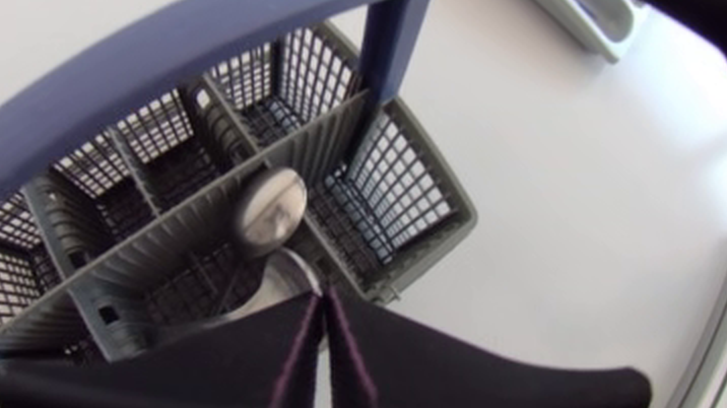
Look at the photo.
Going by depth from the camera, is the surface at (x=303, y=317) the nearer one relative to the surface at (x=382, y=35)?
yes
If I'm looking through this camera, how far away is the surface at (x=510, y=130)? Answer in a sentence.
The estimated depth of the surface at (x=510, y=130) from the camera is 34.6 cm.
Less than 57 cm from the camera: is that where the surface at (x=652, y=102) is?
yes
